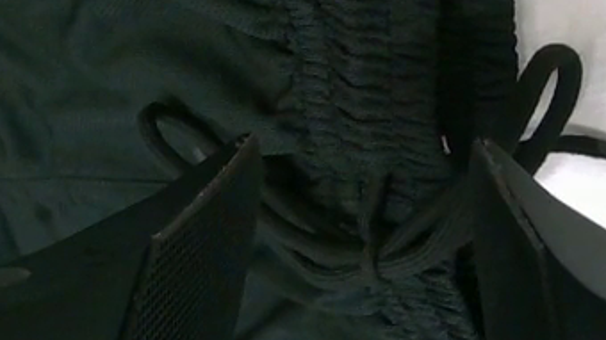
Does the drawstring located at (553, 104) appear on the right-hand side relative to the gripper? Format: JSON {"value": true}
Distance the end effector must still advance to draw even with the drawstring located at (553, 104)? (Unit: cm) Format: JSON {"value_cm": 3.6}
